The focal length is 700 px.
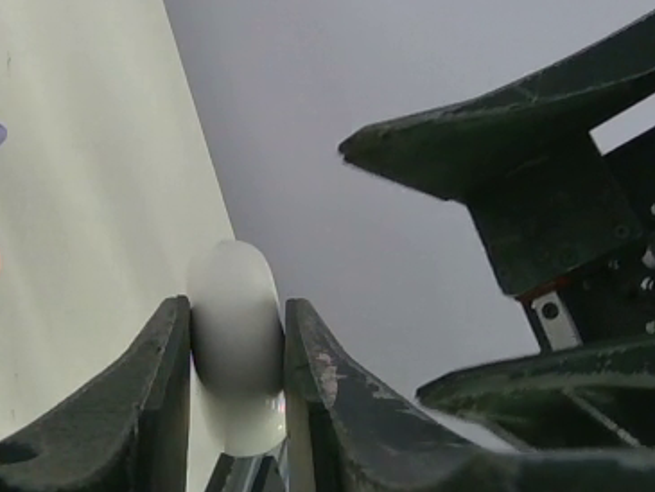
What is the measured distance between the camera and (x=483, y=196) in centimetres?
26.2

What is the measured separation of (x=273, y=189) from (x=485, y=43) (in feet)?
0.906

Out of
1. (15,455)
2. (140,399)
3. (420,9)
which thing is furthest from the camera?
(420,9)

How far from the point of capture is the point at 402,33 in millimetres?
753

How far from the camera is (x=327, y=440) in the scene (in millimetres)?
80

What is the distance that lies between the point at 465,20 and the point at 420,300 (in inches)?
12.25

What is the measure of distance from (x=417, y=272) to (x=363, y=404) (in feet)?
2.395

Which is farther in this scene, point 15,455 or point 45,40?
point 45,40

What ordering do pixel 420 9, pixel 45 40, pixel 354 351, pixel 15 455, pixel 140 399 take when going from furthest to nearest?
pixel 354 351 > pixel 420 9 > pixel 45 40 > pixel 140 399 > pixel 15 455

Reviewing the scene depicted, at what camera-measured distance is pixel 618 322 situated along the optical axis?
0.805ft

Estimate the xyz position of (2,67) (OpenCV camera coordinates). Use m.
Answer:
(-0.172, -0.095, 0.351)

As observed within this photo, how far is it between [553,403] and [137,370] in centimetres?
12.9

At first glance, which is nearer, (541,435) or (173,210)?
(541,435)

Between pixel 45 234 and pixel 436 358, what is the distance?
56.9 cm

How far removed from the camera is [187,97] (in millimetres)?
703

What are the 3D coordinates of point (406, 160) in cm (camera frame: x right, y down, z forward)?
(2.4, -2.7, 22.3)

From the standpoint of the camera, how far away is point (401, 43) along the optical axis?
756mm

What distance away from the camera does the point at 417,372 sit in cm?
84.2

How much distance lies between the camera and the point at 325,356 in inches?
4.30

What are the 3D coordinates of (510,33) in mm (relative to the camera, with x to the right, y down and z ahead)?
(189, -222, 747)

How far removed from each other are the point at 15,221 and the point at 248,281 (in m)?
0.233

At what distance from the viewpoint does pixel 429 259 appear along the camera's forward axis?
810mm
